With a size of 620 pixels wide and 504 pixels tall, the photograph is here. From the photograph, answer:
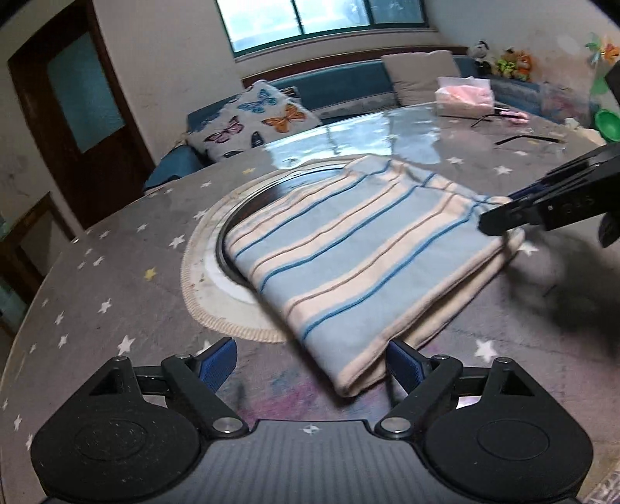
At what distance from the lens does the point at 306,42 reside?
187.6cm

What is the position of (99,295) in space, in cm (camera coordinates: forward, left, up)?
(31.8, 29.2, -2.9)

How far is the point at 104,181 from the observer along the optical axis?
70.74 inches

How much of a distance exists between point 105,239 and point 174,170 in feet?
2.74

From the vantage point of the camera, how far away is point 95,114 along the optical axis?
165.9 centimetres

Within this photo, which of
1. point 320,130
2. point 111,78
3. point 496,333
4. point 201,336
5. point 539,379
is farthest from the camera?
point 111,78

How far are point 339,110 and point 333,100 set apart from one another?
0.262 feet

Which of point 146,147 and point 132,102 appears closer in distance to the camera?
point 132,102

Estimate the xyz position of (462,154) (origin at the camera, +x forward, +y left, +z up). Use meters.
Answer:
(0.346, -0.214, 0.169)

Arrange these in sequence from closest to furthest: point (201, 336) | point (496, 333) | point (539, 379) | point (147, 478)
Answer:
point (147, 478), point (539, 379), point (496, 333), point (201, 336)

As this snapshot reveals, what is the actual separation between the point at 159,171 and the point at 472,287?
1.42 m

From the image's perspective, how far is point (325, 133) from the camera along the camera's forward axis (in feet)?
1.74

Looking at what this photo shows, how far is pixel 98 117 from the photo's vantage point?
168.3 centimetres

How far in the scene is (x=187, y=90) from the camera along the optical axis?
1522 millimetres

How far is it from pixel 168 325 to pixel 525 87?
2390mm

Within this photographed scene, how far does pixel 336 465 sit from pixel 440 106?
0.63 metres

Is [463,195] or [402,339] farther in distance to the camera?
[463,195]

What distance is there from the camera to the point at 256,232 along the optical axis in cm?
28.5

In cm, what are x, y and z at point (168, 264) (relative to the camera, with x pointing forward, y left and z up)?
(31.9, 17.3, 1.1)

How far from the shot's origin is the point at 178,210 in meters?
0.43

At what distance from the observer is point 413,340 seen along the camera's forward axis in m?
0.17

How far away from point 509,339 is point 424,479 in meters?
0.16

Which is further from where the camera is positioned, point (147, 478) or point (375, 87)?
point (375, 87)
